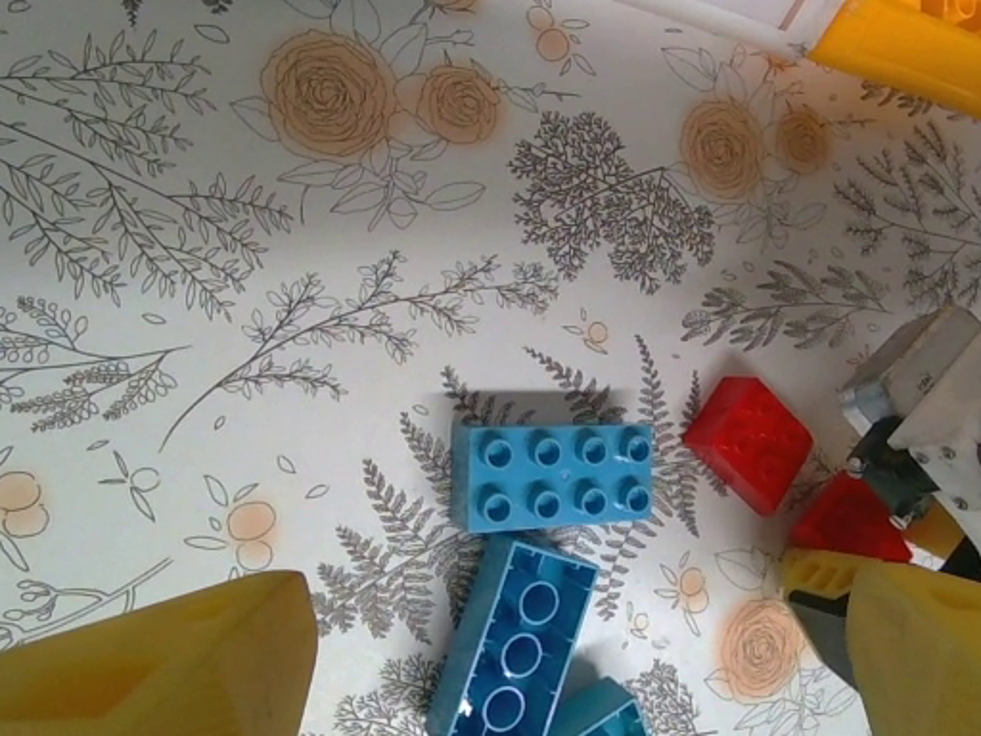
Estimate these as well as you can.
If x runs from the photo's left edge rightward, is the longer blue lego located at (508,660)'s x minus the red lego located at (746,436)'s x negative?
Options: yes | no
yes
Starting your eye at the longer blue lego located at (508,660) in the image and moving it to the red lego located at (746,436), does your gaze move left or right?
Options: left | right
right
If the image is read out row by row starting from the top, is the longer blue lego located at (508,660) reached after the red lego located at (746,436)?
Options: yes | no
yes
